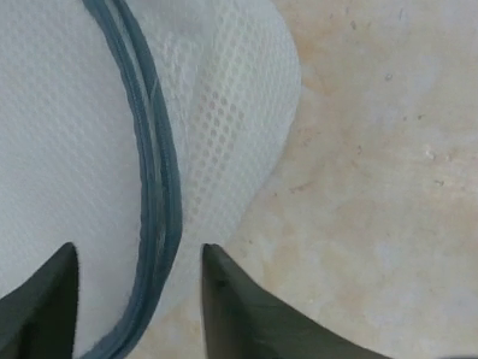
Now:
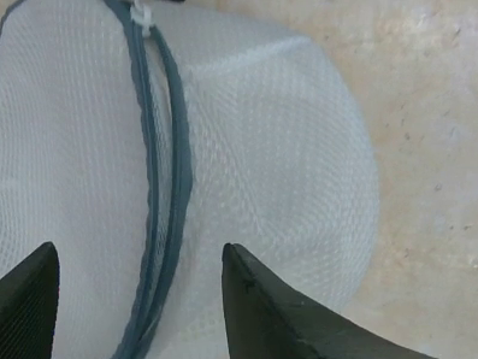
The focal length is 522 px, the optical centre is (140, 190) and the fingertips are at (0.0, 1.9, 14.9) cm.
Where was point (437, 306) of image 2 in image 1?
[394, 203]
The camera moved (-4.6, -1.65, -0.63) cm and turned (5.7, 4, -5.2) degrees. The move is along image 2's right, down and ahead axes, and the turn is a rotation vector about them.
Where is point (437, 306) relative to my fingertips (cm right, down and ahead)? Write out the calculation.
Match in image 1: (394, 203)
Lens distortion: small
Without the rotation = (394, 203) rotated by (-5.7, -4, 5.2) degrees = (348, 275)
Parallax in x = 348 - 437 = -89 px
Pixels from centre = 348 - 140 = 208 px
Depth = (focal length * move right - pixels from centre * move ahead) / parallax = (522 * (-4.6) - 208 * (-0.63)) / (-89) = (-2401.2 - (-131.04)) / (-89) = -2270.16 / (-89) = 25.5 cm
Right of the camera ≈ 14.7 cm
Down from the camera ≈ 5.7 cm
Offset = (right, down, depth) - fingertips = (14.7, 5.7, 25.5) - (0.0, 1.9, 14.9) = (14.7, 3.8, 10.6) cm
If I closed now, would that point be between the fingertips? no
